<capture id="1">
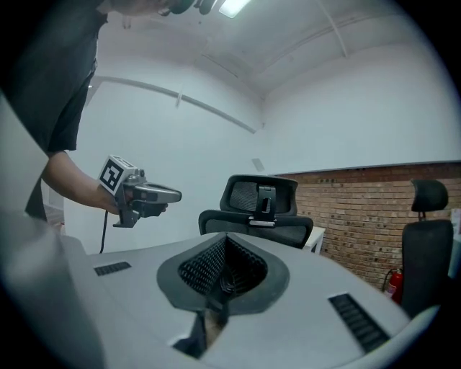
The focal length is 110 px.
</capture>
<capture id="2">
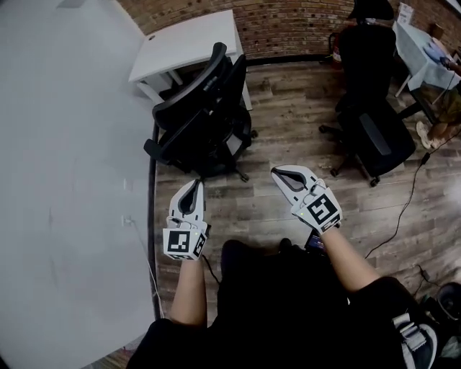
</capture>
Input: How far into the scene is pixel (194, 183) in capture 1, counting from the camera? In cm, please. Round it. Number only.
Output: 121
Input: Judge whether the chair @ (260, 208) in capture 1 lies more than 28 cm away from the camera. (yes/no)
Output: Yes
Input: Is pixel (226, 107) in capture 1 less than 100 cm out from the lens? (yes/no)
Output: No
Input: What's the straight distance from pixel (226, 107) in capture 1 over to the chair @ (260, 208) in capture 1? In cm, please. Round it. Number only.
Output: 164
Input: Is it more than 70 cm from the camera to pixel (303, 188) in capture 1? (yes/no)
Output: Yes
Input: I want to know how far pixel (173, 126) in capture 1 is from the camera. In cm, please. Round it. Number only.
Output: 110
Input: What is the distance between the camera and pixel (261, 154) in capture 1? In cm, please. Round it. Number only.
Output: 175
